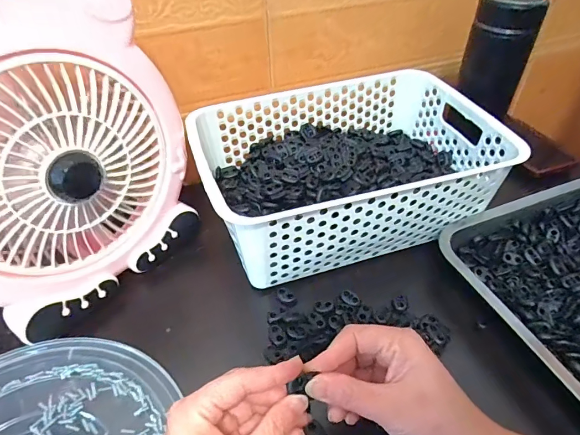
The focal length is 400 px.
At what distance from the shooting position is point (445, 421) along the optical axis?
0.238m

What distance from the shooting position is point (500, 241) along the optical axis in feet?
1.420

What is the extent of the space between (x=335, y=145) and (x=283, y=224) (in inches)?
7.19

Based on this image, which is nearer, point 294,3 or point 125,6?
point 125,6

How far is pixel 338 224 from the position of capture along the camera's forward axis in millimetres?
363

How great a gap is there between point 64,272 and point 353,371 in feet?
0.888

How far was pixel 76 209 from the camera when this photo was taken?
13.73 inches

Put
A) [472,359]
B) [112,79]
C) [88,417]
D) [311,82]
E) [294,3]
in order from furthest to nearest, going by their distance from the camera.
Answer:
[311,82] → [294,3] → [472,359] → [112,79] → [88,417]

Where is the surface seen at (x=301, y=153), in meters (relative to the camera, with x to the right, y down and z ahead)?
(0.014, -0.075, 0.461)

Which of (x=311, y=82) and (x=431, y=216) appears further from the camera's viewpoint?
(x=311, y=82)

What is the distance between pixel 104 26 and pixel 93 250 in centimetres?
20.1

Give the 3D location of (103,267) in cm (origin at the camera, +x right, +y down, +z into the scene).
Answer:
(-18.3, 4.9, 39.1)

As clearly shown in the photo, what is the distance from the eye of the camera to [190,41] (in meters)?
0.460

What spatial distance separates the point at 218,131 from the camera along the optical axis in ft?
1.613

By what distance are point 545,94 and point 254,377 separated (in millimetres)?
945

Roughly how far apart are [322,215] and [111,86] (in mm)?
217

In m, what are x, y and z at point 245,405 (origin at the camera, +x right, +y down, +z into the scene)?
(-0.030, 0.125, 0.264)

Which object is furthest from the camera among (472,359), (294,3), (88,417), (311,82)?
(311,82)

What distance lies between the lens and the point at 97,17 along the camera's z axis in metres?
0.328

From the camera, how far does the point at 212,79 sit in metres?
0.495

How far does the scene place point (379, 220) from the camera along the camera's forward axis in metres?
0.381

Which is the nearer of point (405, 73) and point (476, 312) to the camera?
point (476, 312)

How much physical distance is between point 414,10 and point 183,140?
0.381 meters
